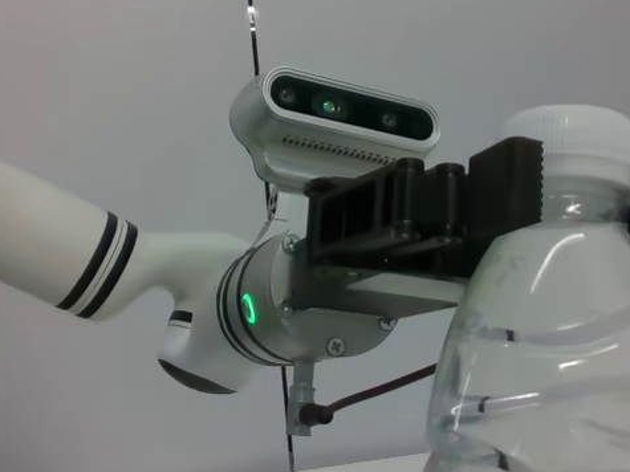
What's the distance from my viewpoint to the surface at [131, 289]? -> Maybe 37.2 centimetres.
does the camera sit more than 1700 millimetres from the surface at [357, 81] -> No
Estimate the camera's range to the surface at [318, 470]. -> Looks like 77.0 centimetres.
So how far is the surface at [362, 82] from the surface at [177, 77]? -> 17.2 centimetres
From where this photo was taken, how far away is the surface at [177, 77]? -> I'd estimate 72.8 centimetres.
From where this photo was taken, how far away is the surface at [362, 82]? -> Its depth is about 75.7 centimetres.
